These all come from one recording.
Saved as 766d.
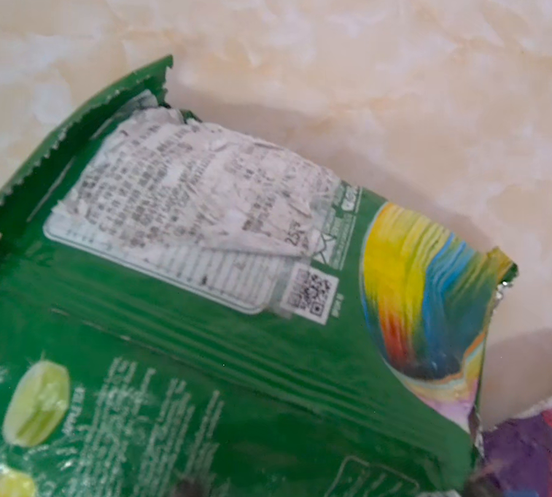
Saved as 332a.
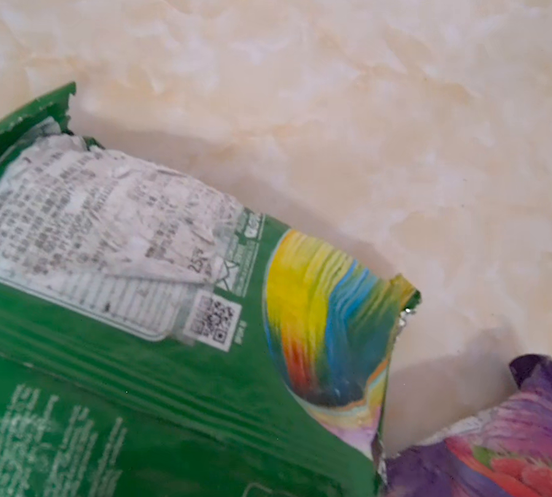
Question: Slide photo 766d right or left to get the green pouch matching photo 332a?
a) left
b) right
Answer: a

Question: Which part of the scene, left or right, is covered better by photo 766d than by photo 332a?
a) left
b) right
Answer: a

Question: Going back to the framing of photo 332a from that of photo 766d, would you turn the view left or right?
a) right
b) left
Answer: a

